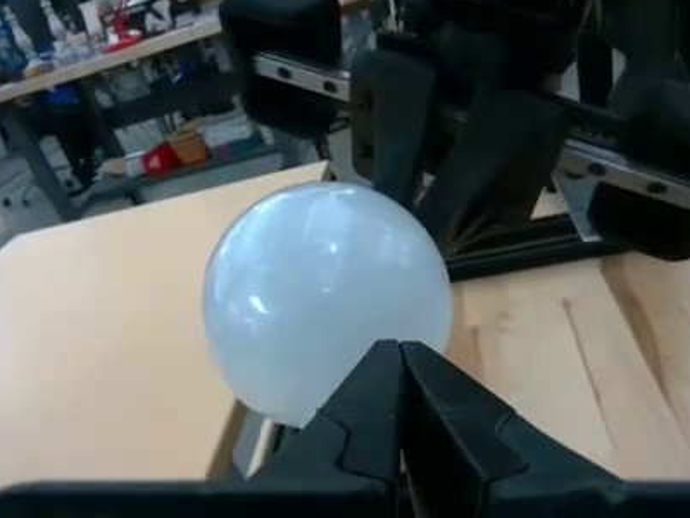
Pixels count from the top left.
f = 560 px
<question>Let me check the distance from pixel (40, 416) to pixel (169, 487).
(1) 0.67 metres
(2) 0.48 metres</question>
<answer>1</answer>
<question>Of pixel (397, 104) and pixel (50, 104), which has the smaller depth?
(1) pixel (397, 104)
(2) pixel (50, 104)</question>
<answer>1</answer>
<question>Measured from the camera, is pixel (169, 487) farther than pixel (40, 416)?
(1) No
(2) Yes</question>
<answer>1</answer>
